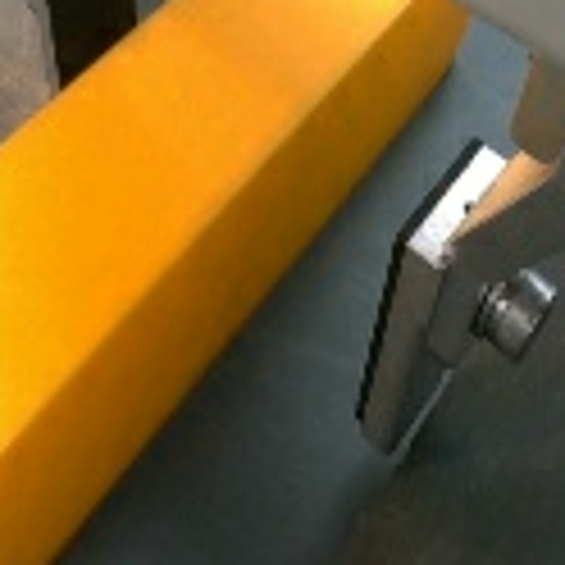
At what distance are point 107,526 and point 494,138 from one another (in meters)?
0.129

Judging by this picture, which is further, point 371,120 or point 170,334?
point 371,120

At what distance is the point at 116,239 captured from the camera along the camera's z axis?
0.387ft

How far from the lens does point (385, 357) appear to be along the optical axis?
4.91 inches

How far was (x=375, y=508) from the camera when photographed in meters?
0.131

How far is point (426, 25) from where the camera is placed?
0.175m

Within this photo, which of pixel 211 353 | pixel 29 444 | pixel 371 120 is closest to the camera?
pixel 29 444

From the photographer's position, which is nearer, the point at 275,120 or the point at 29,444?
the point at 29,444

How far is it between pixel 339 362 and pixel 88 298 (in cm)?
6.4

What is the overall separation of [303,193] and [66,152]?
51mm

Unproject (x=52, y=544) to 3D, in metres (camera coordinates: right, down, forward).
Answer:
(-0.041, 0.035, 0.121)

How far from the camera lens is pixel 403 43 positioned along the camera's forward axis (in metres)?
0.168

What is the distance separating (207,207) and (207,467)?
4.1 centimetres

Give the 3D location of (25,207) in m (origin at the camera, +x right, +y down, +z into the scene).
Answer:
(-0.044, -0.010, 0.119)

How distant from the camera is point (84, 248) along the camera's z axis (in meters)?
0.116

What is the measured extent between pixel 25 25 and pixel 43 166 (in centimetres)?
9.0

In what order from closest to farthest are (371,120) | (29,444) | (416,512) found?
1. (29,444)
2. (416,512)
3. (371,120)

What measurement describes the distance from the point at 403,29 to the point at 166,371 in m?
0.078

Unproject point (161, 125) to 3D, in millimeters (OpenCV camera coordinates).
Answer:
(-22, -22, 133)

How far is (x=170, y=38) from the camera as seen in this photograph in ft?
0.474

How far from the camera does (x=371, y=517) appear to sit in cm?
13.0

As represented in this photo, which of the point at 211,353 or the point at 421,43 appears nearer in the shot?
the point at 211,353

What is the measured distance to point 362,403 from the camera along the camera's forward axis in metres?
0.136
